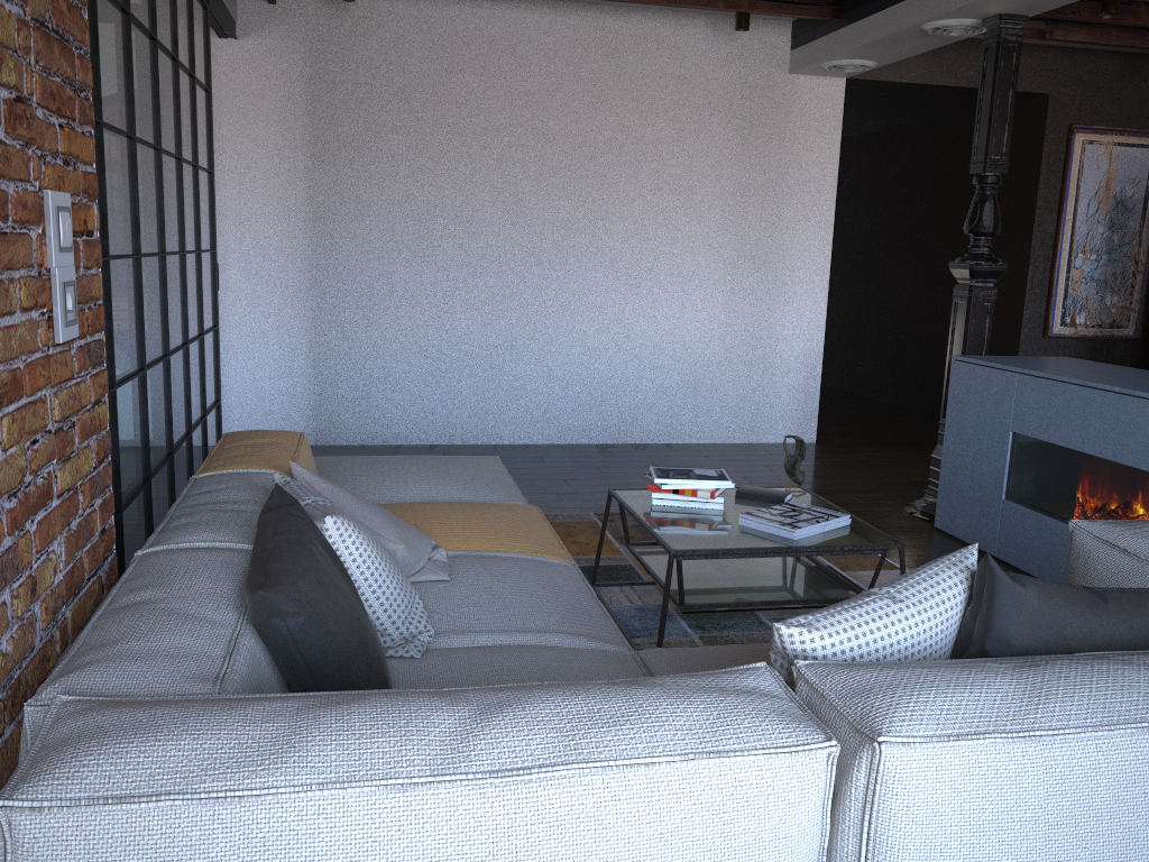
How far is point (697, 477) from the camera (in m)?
3.488
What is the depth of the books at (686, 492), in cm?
348.1
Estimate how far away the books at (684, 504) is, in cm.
351.3
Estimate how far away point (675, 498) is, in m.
3.498
